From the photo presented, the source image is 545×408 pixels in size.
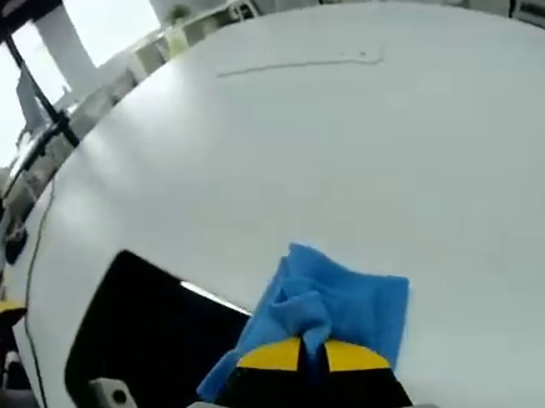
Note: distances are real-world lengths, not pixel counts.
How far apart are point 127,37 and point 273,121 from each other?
5.11 m

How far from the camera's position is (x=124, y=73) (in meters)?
3.71

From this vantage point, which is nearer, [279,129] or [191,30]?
[279,129]

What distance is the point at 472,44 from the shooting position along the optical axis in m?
0.30

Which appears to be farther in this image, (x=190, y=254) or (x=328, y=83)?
(x=328, y=83)

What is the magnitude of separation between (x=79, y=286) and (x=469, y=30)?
779 millimetres

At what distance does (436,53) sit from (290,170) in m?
0.32

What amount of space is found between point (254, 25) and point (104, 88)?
4.23m

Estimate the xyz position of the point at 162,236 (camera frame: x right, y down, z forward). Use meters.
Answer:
(-0.098, 0.027, 0.220)

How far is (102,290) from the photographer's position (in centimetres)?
20.0

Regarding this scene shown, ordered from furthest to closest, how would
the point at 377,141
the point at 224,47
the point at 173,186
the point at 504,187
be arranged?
the point at 224,47, the point at 173,186, the point at 377,141, the point at 504,187

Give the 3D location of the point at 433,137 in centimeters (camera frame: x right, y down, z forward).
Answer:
(13.6, -6.0, 19.1)

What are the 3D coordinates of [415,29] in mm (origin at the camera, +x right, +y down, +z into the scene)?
(268, -356, 385)

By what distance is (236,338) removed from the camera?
0.449ft

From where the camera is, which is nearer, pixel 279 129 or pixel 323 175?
pixel 323 175

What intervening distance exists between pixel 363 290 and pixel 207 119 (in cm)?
29.8

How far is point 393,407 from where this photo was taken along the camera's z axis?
55 mm

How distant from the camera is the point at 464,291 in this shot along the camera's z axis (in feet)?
0.37

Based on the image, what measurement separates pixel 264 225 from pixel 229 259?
1.38 inches

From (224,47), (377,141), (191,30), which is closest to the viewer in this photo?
(377,141)

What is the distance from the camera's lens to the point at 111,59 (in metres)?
3.45

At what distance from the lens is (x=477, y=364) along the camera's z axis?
86 millimetres

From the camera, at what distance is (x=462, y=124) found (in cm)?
19.1
